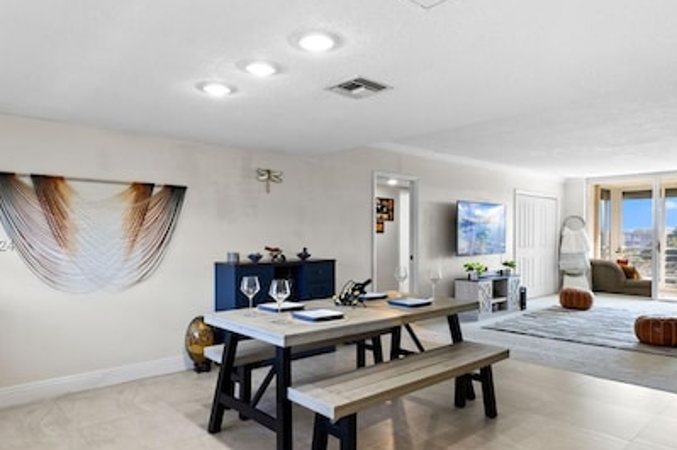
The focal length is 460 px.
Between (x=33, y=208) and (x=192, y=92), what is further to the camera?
(x=33, y=208)

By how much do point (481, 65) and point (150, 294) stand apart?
3.28 meters

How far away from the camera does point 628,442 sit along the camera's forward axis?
8.90 ft

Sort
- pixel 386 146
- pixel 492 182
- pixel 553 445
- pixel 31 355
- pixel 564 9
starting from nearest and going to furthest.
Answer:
pixel 564 9
pixel 553 445
pixel 31 355
pixel 386 146
pixel 492 182

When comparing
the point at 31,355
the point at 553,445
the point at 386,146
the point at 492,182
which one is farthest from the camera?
the point at 492,182

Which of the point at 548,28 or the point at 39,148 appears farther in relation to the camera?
the point at 39,148

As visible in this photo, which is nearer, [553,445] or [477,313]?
[553,445]

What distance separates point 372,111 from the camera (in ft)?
11.2

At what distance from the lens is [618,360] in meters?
4.45

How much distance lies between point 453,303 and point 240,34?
7.46ft

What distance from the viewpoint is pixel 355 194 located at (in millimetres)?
5735

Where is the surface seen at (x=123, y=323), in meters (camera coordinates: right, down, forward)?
(-1.86, 0.86, 3.95)

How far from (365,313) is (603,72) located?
1.94 metres

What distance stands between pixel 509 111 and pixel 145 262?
326 cm

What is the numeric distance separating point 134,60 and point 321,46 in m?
1.00

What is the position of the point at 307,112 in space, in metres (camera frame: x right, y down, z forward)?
(-0.22, -0.82, 3.44)

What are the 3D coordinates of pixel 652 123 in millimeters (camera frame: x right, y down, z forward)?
(3223, -1031, 4752)

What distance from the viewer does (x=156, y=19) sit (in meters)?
2.00

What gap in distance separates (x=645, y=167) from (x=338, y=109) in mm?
6812

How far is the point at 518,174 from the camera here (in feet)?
27.9

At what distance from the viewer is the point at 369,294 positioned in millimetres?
3417

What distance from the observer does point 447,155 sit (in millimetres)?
6782

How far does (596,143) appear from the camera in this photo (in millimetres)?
5815
